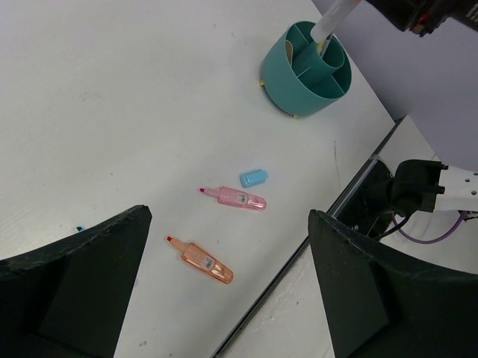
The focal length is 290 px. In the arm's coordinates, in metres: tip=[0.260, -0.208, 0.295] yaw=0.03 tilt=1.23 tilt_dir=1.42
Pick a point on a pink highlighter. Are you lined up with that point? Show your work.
Pink highlighter: pixel (228, 197)
Spot straight below the gripper: (140, 249)
Offset right in the image ≈ 0.121 m
Offset up in the image ≈ 0.083 m
Image right, in the arm's axes = (cos(yaw), sin(yaw)) = (cos(0.03), sin(0.03)) = (1.000, 0.030)
Image up, in the arm's axes = (-sin(yaw), cos(yaw)) = (-0.030, 1.000)
Move = offset right × image right + offset up × image up = 0.121 × (1.000, 0.030) + 0.083 × (-0.030, 1.000) = (0.119, 0.087) m
Goal = tip + move = (0.260, -0.208) + (0.119, 0.087) = (0.379, -0.121) m
Distance to move = √(0.119² + 0.087²) = 0.147 m
Lined up (within 0.02 m)? 0.147 ≥ 0.02, so no
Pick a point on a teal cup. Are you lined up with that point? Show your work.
Teal cup: pixel (304, 87)
Spot straight below the gripper: (140, 249)
Offset right in the image ≈ 0.210 m
Offset up in the image ≈ 0.254 m
Image right, in the arm's axes = (cos(yaw), sin(yaw)) = (cos(0.03), sin(0.03)) = (1.000, 0.030)
Image up, in the arm's axes = (-sin(yaw), cos(yaw)) = (-0.030, 1.000)
Move = offset right × image right + offset up × image up = 0.210 × (1.000, 0.030) + 0.254 × (-0.030, 1.000) = (0.202, 0.260) m
Goal = tip + move = (0.260, -0.208) + (0.202, 0.260) = (0.462, 0.052) m
Distance to move = √(0.202² + 0.260²) = 0.329 m
Lined up (within 0.02 m)? 0.329 ≥ 0.02, so no
